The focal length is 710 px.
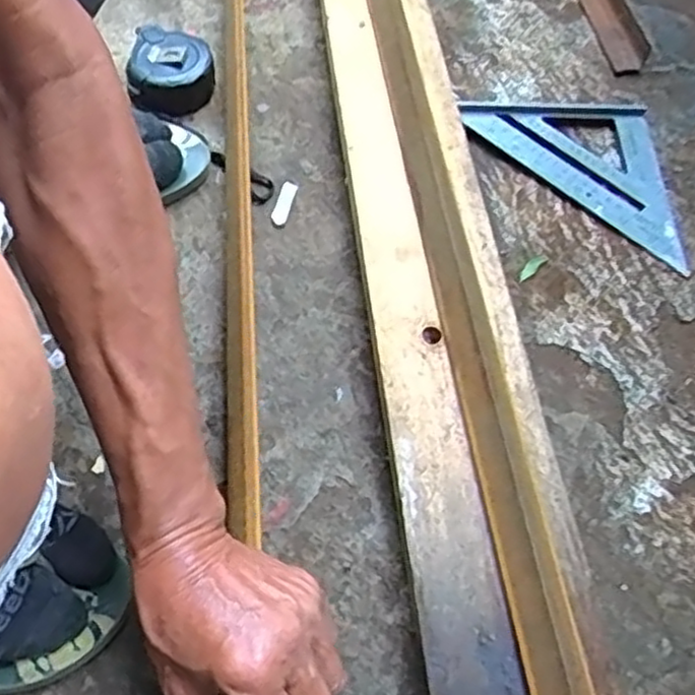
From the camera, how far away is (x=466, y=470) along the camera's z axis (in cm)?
45.3

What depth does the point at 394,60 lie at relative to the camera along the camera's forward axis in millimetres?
651

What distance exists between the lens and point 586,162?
65.7 centimetres

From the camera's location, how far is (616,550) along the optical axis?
1.556 ft

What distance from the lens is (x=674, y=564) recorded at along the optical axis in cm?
47.2

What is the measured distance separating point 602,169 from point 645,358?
0.629 ft

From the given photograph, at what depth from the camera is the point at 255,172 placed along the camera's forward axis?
631 mm

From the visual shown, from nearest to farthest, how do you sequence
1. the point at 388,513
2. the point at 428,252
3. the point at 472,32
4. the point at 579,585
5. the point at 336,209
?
1. the point at 579,585
2. the point at 388,513
3. the point at 428,252
4. the point at 336,209
5. the point at 472,32

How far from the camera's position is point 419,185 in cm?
57.1

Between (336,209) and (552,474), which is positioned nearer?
(552,474)

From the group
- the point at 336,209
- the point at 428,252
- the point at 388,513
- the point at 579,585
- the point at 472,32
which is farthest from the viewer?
the point at 472,32

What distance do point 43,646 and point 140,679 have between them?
5.9 cm

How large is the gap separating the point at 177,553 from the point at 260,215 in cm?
33.6

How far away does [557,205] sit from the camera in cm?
63.4

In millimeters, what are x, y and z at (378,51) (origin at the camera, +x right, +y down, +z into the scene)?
(28, -275, 677)

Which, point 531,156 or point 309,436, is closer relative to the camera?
point 309,436

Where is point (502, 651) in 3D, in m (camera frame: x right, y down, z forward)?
(0.085, 0.169, 0.398)

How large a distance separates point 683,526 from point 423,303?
0.745 ft

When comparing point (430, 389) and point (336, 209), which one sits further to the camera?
point (336, 209)

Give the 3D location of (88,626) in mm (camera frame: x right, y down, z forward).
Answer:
(-153, 165, 407)

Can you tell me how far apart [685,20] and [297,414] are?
1.991ft

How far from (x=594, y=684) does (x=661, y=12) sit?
27.37 inches

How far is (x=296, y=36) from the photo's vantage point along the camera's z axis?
732 mm
